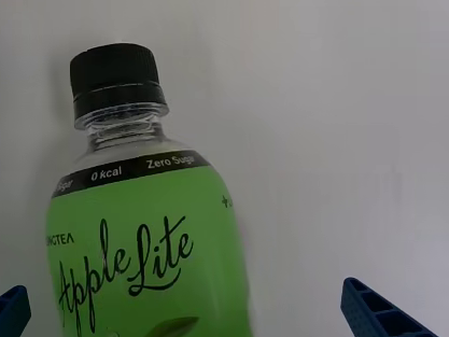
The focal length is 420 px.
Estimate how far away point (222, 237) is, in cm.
12.5
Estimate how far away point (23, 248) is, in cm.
15.9
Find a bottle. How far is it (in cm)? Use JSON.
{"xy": [154, 312], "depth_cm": 11.3}
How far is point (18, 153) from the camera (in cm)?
16.3
